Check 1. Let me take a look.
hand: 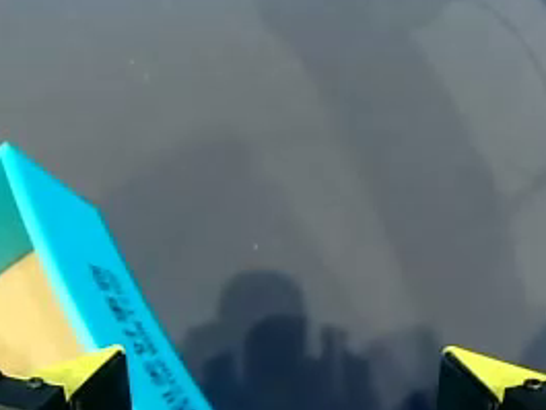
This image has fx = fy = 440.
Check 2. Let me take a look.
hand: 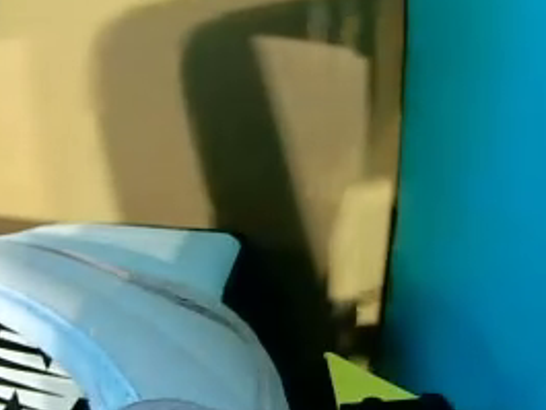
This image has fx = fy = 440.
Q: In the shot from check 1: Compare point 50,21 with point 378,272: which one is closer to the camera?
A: The closer one is point 378,272.
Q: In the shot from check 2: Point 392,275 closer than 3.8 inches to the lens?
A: no
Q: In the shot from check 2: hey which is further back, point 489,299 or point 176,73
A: I'd go with point 176,73.
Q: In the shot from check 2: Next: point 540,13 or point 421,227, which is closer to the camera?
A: Point 540,13 is nearer.
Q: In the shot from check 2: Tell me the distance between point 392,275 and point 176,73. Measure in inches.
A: My estimate is 4.9 inches.
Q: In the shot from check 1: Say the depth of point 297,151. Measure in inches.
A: The camera is 14.9 inches from point 297,151.
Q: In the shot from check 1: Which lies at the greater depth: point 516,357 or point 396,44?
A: It's point 396,44.
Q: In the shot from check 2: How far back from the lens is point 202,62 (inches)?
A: Roughly 7.0 inches from the viewpoint.
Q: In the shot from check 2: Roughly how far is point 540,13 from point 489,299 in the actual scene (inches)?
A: It's about 2.7 inches.
